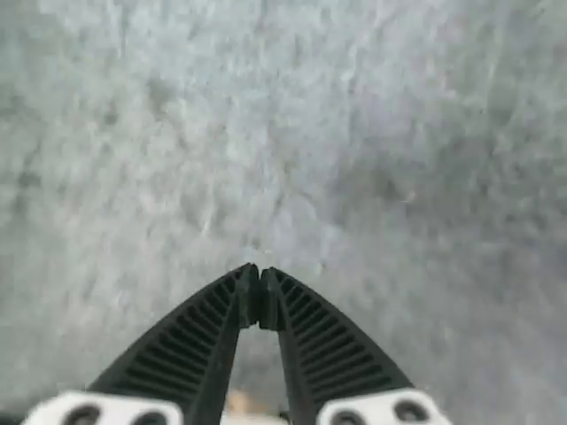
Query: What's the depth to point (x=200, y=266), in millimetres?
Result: Around 184 millimetres
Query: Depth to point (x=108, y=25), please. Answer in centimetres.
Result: Around 15.9 centimetres
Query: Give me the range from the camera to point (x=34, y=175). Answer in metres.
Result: Around 0.173 metres
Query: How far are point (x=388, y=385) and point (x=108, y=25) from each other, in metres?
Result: Around 0.163 metres
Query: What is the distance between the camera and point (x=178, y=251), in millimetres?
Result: Around 183 millimetres
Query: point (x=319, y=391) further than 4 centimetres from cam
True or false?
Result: True
